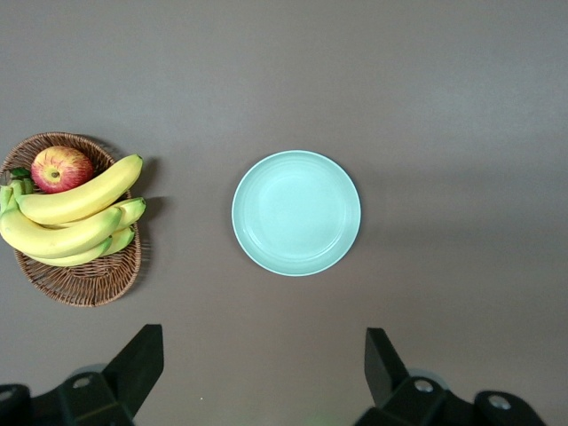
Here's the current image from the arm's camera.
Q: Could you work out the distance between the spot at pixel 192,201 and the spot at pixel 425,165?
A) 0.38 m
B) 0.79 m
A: A
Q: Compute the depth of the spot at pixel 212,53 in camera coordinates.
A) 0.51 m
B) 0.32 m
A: A
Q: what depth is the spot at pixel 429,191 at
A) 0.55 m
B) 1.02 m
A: A
